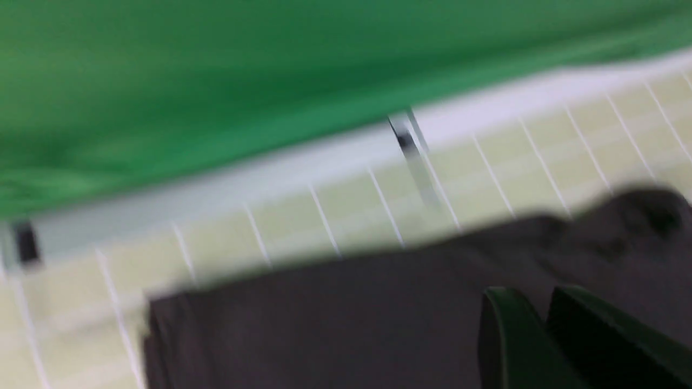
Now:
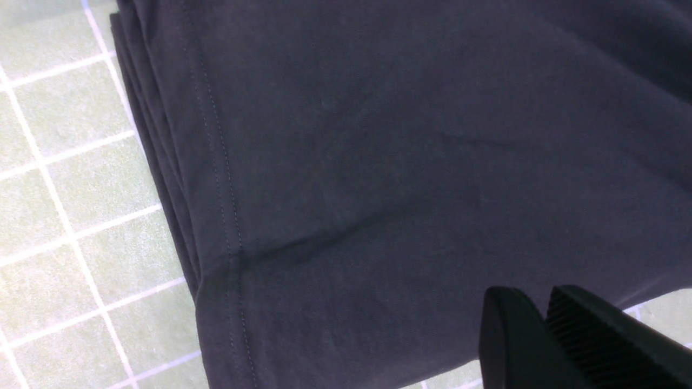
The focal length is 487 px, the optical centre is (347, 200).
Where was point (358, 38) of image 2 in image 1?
[351, 349]
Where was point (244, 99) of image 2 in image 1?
out of view
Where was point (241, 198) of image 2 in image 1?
out of view
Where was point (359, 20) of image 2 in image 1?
[351, 335]
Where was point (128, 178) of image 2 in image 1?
out of view
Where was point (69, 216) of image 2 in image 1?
out of view
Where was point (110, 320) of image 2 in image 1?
out of view
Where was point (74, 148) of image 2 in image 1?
out of view
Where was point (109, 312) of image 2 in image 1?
out of view
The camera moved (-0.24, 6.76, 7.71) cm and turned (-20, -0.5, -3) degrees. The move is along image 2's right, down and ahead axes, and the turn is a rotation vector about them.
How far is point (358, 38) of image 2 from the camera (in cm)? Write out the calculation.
In image 1: (351, 349)
Lens distortion: small
Corrected for the turn = (351, 349) rotated by (20, 0.5, 3) degrees = (352, 175)
Shift in y = 175 - 38 = 137 px
Pixels from centre = 175 - 200 = -25 px
Depth = (focal length * move down - pixels from centre * move ahead) / shift = (487 * 6.76 - (-25) * 7.71) / 137 = (3292.12 - (-192.75)) / 137 = 3484.87 / 137 = 25.4 cm
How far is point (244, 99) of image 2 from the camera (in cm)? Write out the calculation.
In image 1: out of view, so can't triangulate
Depth by eye ~ 24.8 cm
